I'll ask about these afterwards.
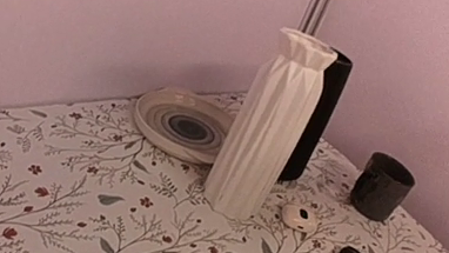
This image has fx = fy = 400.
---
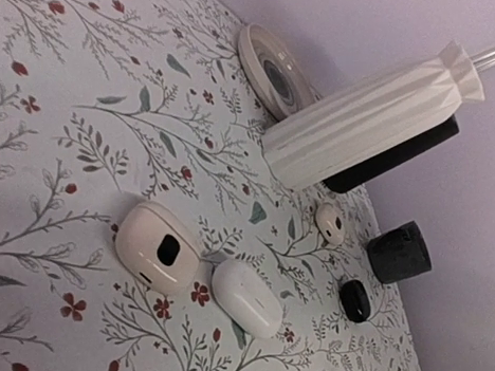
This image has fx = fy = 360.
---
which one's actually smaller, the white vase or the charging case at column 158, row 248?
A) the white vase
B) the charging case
B
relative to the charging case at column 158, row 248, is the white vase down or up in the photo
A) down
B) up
B
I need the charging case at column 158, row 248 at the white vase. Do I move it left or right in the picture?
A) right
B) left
A
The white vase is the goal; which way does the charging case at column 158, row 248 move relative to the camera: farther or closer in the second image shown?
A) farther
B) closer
A
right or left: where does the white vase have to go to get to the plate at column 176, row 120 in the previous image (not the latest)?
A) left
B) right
A
